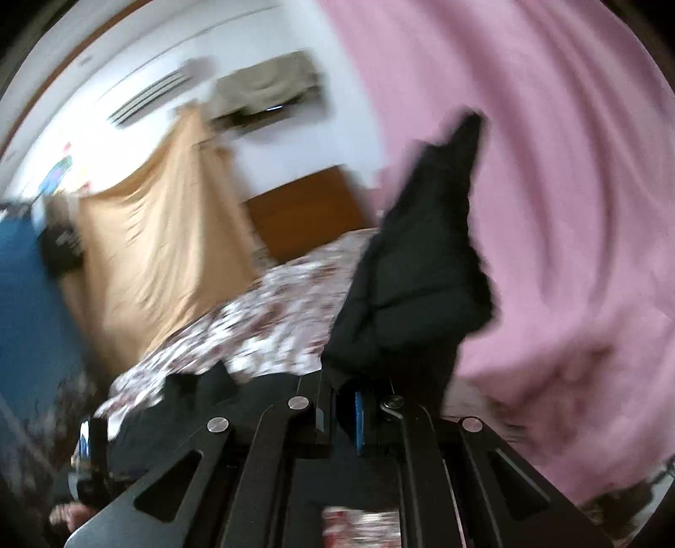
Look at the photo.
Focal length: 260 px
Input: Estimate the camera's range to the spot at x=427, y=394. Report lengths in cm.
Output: I'd say 10.3 centimeters.
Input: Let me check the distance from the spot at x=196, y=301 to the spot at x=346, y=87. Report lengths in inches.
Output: That's roughly 55.3 inches.
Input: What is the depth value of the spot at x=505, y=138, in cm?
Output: 30.6 centimeters or so.
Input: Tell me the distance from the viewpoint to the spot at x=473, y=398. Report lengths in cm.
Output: The spot at x=473, y=398 sits about 29.1 centimeters away.
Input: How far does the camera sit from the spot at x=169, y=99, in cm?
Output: 129.3 centimeters.
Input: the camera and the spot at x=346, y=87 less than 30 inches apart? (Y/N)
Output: N
